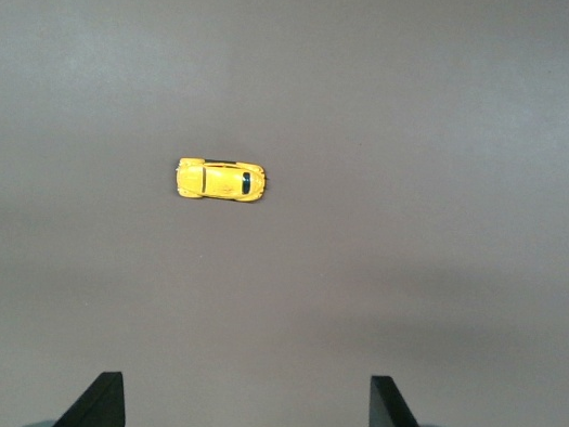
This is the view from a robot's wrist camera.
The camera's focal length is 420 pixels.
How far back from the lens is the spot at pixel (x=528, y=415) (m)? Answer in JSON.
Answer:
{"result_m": 0.569}
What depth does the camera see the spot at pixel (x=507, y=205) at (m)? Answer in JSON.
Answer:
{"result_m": 0.526}
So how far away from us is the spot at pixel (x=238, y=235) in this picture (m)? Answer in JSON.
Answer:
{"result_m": 0.535}
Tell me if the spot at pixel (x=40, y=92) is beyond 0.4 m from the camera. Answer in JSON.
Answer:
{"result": true}
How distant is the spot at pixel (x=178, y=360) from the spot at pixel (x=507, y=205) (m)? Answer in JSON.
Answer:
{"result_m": 0.475}
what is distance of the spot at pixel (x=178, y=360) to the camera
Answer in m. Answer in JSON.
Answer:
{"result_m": 0.562}
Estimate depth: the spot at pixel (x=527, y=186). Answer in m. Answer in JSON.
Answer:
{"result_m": 0.522}
